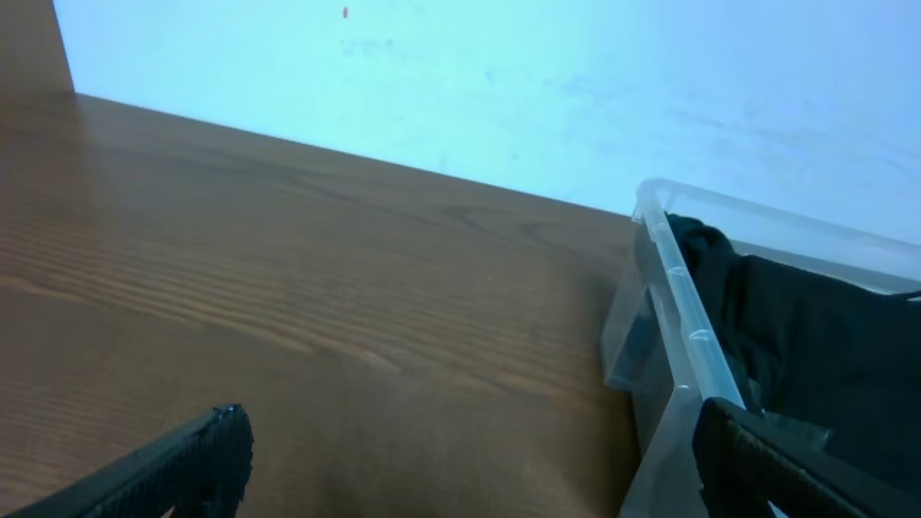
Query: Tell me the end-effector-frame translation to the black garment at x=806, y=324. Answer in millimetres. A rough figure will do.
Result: It's 165 millimeters to the right, 53 millimeters down and 116 millimeters forward in the gripper's frame.
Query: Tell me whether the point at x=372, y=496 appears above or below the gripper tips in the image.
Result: In the image, the point at x=372, y=496 is below the gripper tips.
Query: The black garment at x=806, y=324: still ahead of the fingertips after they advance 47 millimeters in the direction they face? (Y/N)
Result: Y
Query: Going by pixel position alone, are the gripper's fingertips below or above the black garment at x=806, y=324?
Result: In the image, the gripper's fingertips are below the black garment at x=806, y=324.
